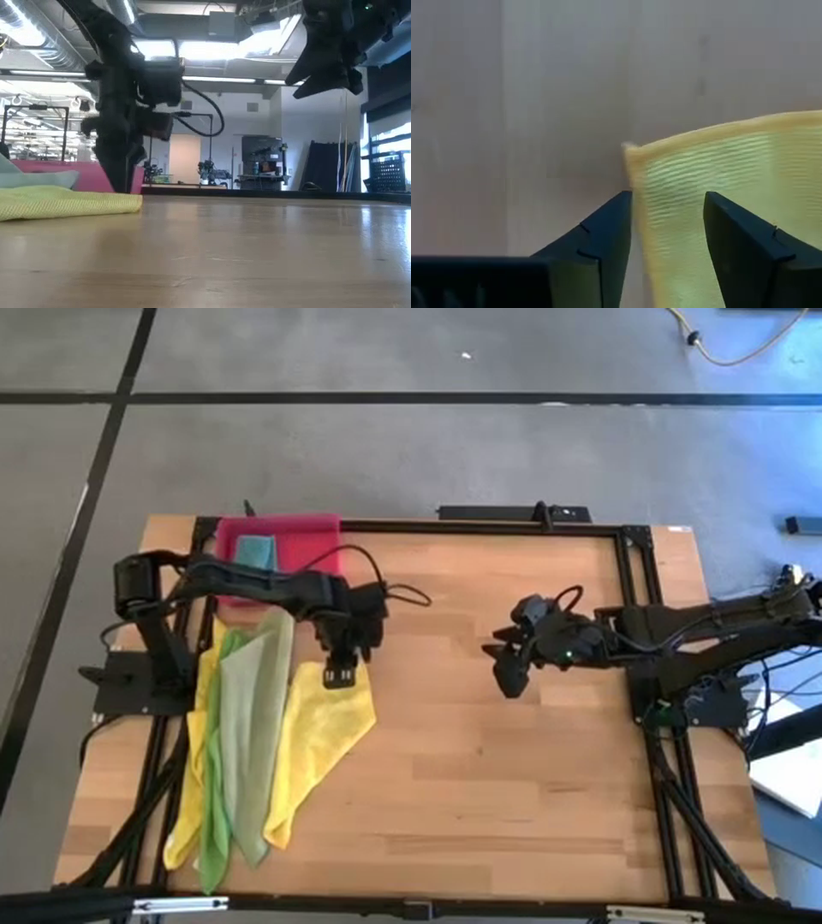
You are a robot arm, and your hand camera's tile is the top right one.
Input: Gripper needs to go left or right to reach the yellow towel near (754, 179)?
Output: right
